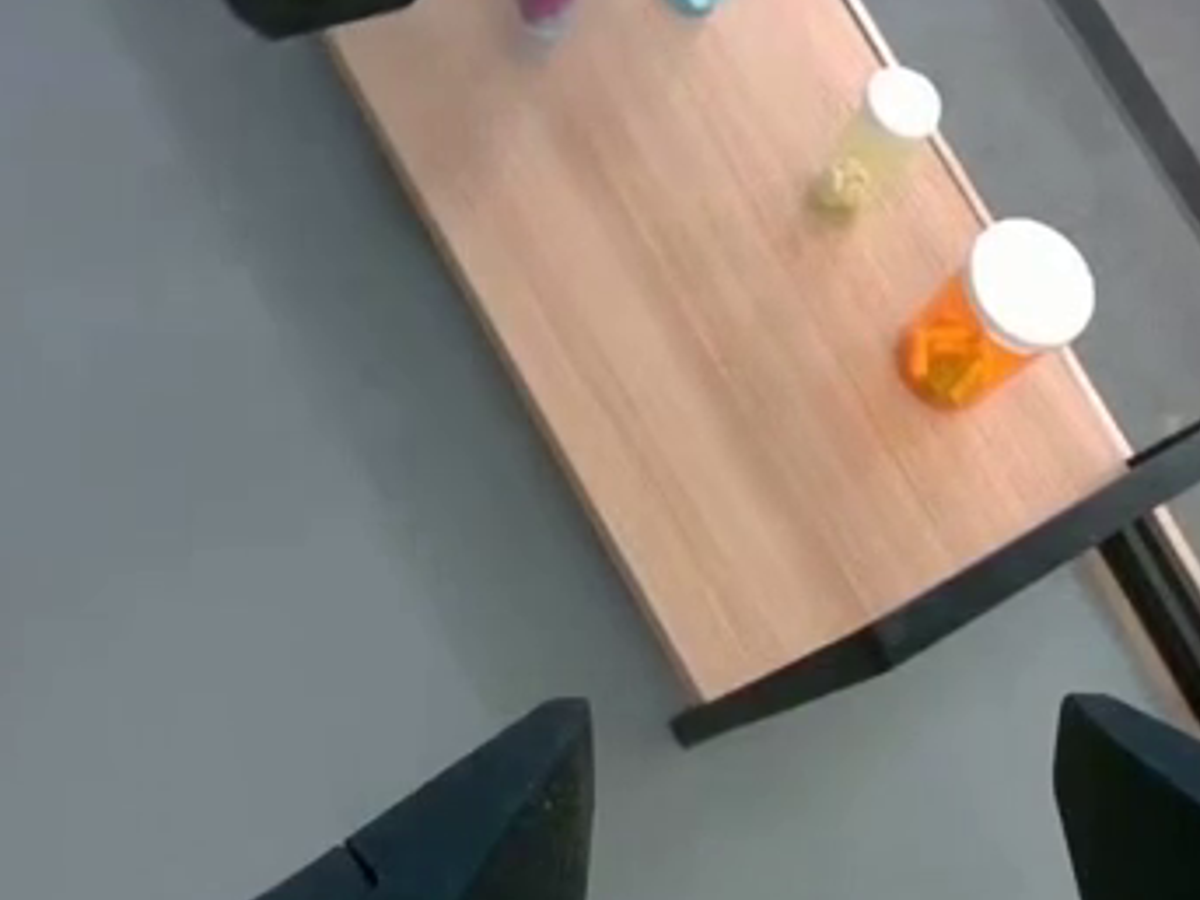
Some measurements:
Q: Edge to edge, how wide is the orange bottle at (x=1005, y=313)?
A: Approximately 4 cm
Q: Next, the distance between the orange bottle at (x=1005, y=313) and the pale yellow bottle at (x=897, y=120).
A: Approximately 7 cm
Q: What's the depth of the pale yellow bottle at (x=897, y=120) in this frame?
A: Approximately 37 cm
Q: Give me a length estimate for the orange bottle at (x=1005, y=313).
A: Approximately 7 cm
